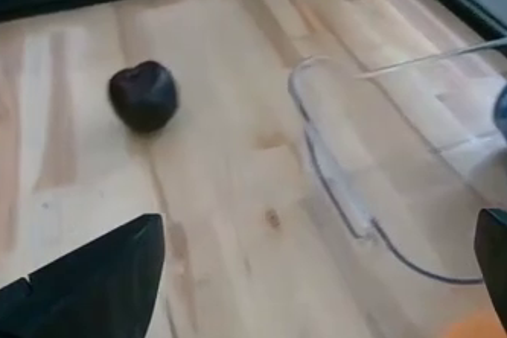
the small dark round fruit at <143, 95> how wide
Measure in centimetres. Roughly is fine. Something like 5 cm.
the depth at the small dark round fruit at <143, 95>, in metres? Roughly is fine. Roughly 0.38 m.
